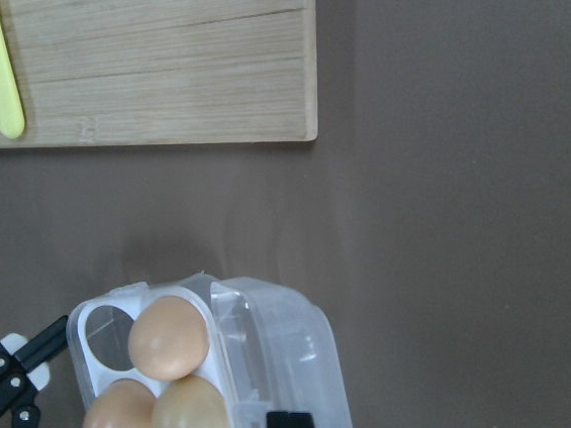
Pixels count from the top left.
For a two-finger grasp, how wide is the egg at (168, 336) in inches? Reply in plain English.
Looks like 1.7 in.
